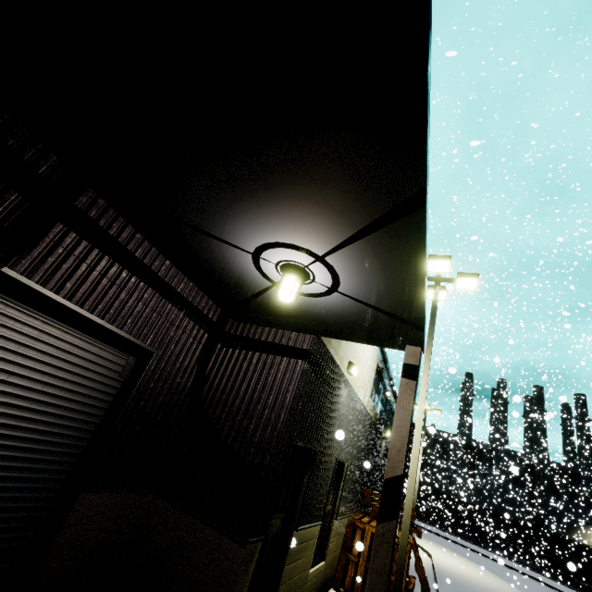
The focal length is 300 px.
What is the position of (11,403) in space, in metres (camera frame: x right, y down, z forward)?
(-3.42, 1.30, 3.56)

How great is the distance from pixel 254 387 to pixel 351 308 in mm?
2589

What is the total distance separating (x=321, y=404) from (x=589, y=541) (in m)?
70.4

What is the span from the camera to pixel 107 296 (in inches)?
164

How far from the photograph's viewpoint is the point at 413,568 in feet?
50.1

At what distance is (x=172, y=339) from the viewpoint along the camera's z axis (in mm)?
5238

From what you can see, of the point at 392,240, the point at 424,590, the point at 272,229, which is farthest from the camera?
the point at 424,590

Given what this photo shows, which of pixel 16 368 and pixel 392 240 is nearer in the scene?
pixel 392 240

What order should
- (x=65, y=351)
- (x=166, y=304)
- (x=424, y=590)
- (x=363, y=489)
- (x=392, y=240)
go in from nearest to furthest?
(x=392, y=240) < (x=65, y=351) < (x=166, y=304) < (x=424, y=590) < (x=363, y=489)

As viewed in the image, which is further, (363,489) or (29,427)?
(363,489)

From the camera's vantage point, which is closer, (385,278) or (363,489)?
(385,278)

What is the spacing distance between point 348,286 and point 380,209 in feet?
4.63

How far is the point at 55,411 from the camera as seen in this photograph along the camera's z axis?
3975 mm

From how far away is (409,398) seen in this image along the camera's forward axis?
4.40 m

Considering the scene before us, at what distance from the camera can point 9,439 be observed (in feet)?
11.7

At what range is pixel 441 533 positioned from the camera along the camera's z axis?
3716 cm

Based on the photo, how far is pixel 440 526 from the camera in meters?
44.8

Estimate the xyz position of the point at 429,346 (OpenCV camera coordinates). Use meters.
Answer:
(4.18, 1.58, 9.27)

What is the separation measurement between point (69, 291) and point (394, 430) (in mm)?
4728

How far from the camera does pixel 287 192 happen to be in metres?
2.78

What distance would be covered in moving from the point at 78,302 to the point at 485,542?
67.1 metres

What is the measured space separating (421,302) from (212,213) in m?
2.73

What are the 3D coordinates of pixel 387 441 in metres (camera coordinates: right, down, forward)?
(5.42, 8.67, 17.61)
